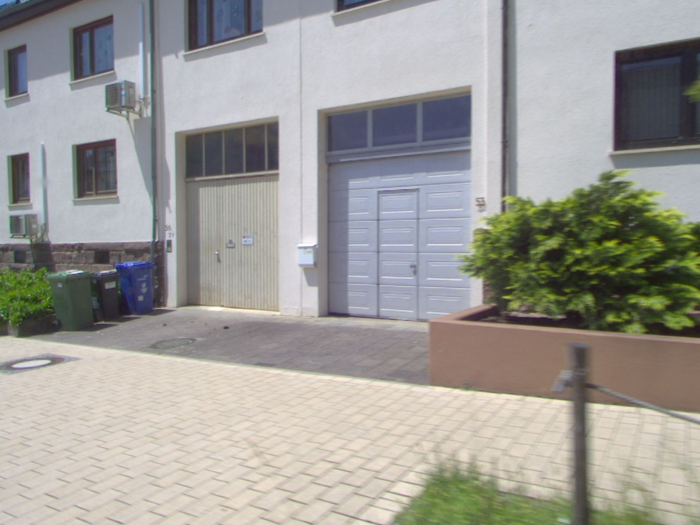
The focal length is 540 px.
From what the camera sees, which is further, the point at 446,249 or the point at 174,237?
the point at 174,237

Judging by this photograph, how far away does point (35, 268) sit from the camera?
49.4ft

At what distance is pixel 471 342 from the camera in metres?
5.30

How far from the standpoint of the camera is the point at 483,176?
26.8ft

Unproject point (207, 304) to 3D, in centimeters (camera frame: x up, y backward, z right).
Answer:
(-88, -1198, -310)

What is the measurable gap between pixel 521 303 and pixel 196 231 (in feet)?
27.9

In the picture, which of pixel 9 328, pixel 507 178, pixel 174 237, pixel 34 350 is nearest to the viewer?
pixel 507 178

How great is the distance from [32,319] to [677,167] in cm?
1089

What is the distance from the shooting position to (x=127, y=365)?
7149 millimetres

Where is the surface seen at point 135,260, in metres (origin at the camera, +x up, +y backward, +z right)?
(0.03, -11.88, -4.61)

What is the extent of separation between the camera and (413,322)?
907cm

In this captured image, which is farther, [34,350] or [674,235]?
[34,350]

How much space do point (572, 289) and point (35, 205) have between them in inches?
579

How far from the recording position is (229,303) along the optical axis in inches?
458

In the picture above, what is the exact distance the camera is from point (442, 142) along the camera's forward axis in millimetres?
8733

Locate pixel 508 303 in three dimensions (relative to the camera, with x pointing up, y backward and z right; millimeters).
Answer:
(-466, -6355, 1904)

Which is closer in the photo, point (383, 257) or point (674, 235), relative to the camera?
point (674, 235)

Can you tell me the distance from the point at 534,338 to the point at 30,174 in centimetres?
1535

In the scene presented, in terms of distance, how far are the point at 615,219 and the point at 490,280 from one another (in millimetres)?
1424

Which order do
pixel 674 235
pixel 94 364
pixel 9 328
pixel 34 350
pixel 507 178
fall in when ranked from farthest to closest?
pixel 9 328 > pixel 34 350 > pixel 507 178 > pixel 94 364 > pixel 674 235

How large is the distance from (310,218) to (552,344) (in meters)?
6.00

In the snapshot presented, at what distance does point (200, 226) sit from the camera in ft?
39.7

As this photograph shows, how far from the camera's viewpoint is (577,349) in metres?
4.74
